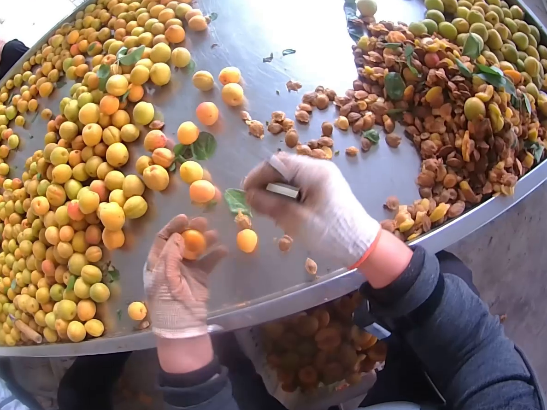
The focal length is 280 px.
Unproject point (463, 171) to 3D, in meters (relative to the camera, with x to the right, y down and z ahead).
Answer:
(0.297, -0.048, 0.366)

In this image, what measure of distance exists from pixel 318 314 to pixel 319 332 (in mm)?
40

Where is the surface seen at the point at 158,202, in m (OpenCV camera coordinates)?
(-0.200, -0.004, 0.467)

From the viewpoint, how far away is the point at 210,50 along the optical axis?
51.7cm

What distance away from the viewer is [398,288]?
9.73 inches

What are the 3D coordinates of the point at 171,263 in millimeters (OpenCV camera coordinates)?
(-102, 60, 270)

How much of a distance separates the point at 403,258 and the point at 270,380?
462 mm

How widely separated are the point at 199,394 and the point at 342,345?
336 millimetres

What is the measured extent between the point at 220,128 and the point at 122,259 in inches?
11.63

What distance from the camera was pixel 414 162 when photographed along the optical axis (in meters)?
0.43

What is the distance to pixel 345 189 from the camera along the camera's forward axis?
0.828 ft

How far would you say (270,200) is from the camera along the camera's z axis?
251 millimetres

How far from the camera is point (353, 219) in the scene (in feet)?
0.78

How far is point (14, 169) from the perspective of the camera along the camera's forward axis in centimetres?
58.7

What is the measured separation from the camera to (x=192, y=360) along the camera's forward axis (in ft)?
0.88

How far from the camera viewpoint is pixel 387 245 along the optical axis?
0.797 ft
